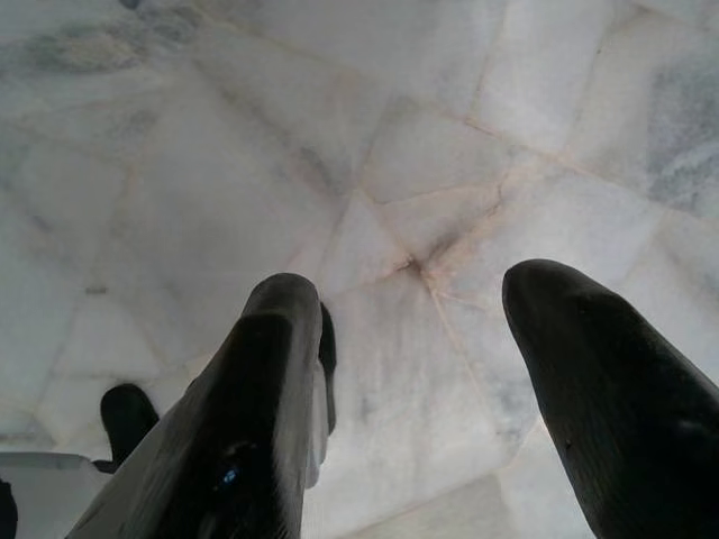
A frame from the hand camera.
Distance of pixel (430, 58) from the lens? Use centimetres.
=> 65.0
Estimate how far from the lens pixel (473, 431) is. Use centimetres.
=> 65.8
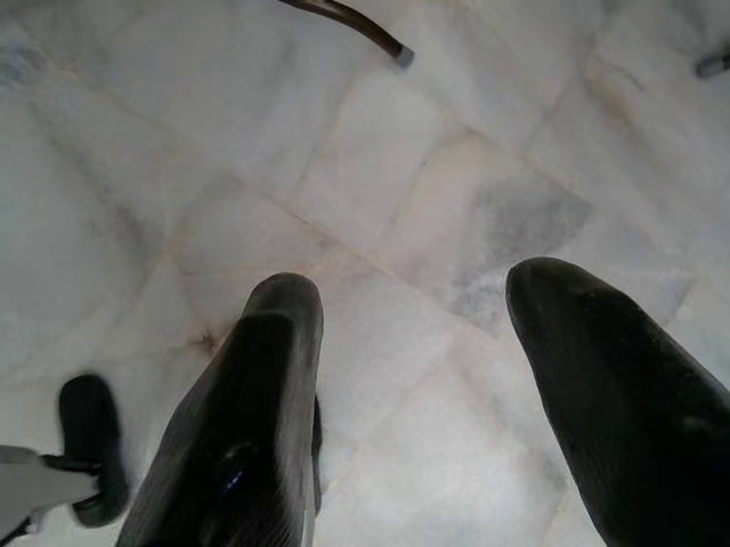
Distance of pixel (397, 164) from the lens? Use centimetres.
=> 68.3
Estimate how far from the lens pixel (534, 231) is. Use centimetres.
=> 68.5
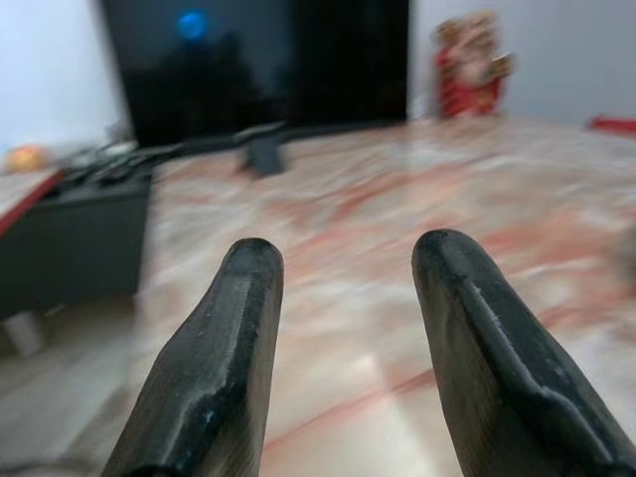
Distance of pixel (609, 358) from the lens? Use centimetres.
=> 26.4
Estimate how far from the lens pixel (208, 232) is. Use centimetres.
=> 49.4
